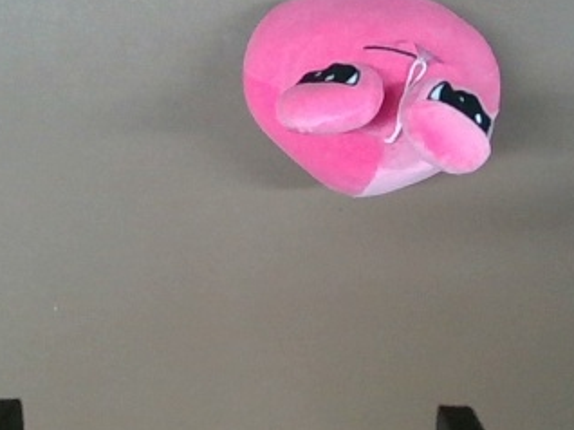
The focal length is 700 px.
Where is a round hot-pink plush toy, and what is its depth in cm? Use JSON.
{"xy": [370, 82], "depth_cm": 39.8}
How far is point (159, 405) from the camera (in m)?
0.653
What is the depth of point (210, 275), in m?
0.620
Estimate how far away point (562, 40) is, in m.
0.557
